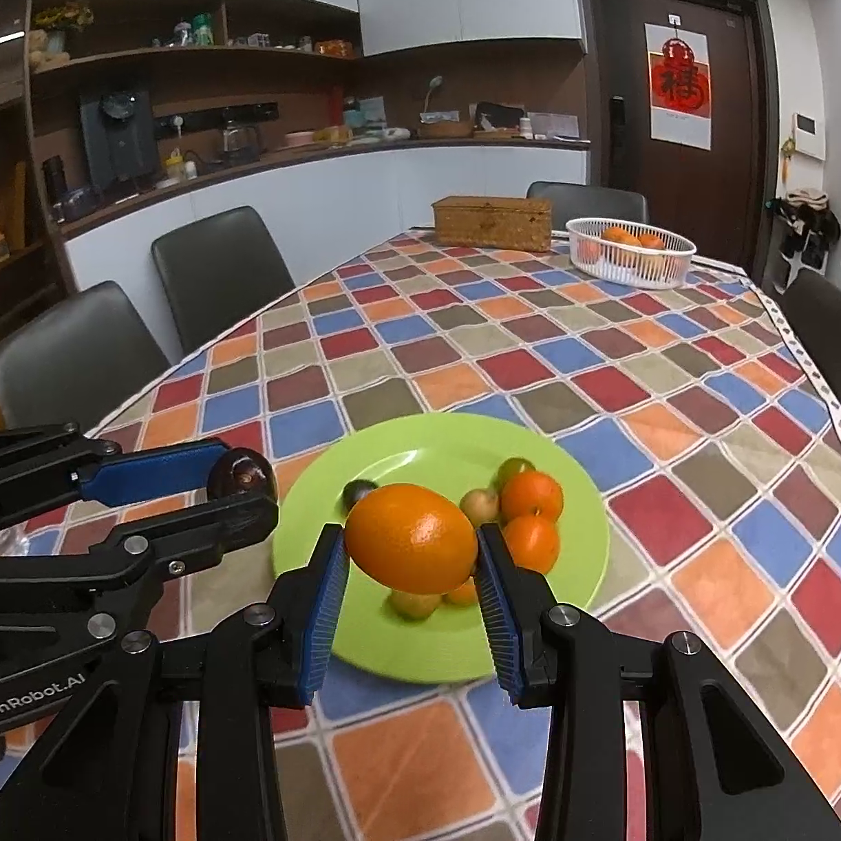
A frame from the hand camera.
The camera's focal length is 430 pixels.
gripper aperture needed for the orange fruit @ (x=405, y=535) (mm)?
36 mm
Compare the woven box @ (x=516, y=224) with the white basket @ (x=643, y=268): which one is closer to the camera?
the white basket
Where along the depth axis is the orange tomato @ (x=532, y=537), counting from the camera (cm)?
23 cm
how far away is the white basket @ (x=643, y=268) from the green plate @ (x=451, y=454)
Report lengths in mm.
581 mm
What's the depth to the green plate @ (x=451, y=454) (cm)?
33 cm
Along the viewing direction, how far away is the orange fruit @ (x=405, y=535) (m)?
0.10 m
